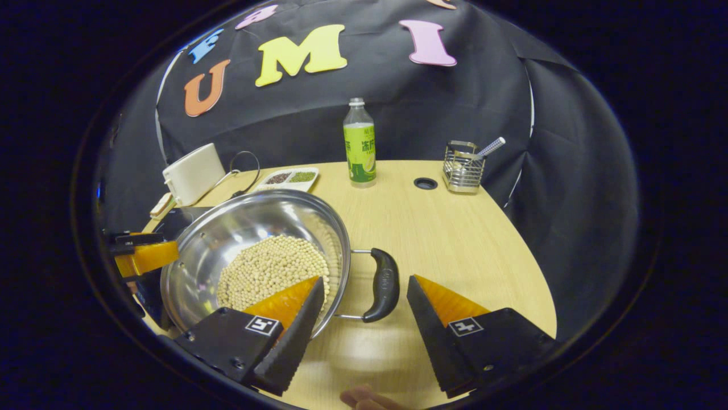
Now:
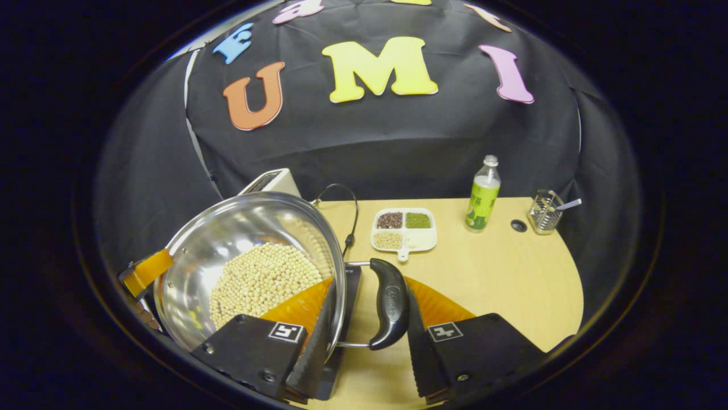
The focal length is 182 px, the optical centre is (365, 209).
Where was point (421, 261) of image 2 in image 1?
hidden
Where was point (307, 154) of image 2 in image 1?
[236, 131]
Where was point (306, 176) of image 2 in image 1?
[234, 151]
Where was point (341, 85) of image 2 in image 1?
[265, 72]
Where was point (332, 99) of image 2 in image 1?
[257, 84]
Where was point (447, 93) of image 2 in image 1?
[356, 65]
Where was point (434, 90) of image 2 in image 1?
[343, 64]
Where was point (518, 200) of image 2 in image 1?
[437, 163]
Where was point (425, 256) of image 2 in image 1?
hidden
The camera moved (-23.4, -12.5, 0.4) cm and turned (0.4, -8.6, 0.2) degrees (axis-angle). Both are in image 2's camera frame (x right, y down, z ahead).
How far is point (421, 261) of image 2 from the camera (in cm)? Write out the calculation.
Same point in image 1: hidden, so can't triangulate
Depth ≈ 36.9 cm
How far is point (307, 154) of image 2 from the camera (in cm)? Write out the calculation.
Same point in image 1: (236, 131)
Lens distortion: too large to triangulate
Depth ≈ 62.1 cm
